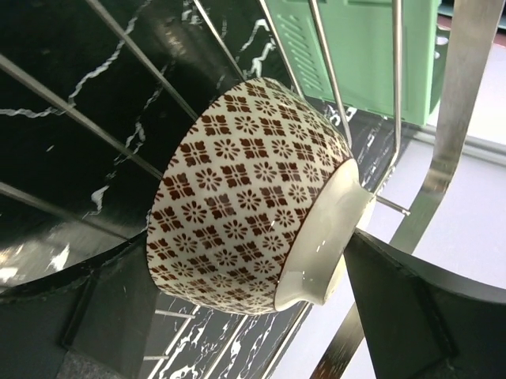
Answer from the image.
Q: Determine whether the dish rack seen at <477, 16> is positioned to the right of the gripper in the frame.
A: Yes
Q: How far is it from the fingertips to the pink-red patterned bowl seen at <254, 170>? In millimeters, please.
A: Estimated at 57 millimeters.
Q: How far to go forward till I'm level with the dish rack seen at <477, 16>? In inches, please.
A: Around 1.2 inches to go.
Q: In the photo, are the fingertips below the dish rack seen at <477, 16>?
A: Yes.
